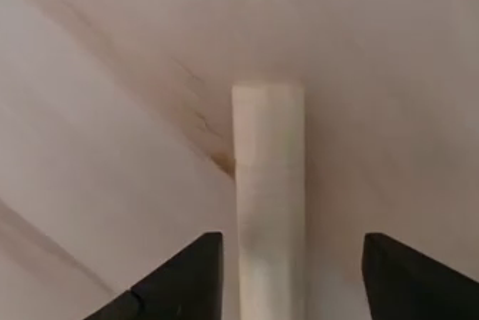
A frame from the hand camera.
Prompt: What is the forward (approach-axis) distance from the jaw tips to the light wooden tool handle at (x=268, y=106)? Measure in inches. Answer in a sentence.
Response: Looking down the gripper's axis, the fingertips are behind the light wooden tool handle at (x=268, y=106) by 0.4 in.

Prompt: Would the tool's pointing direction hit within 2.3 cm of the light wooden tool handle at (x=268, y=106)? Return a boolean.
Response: False

